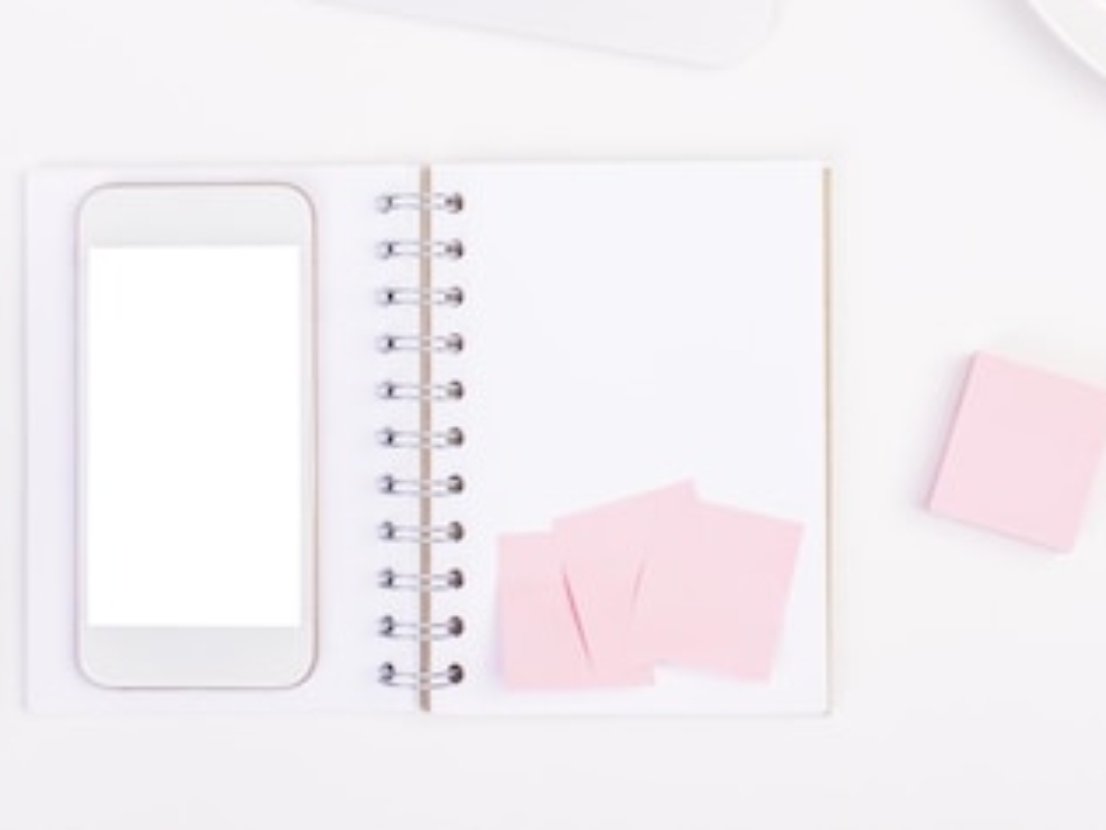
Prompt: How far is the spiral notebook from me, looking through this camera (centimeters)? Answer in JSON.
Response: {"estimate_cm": 91.5}

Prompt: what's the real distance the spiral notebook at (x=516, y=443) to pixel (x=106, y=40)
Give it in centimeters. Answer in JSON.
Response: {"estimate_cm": 16.2}

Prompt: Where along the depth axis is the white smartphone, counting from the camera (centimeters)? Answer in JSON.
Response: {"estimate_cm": 91.1}

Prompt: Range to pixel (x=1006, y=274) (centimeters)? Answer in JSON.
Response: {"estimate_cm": 91.2}

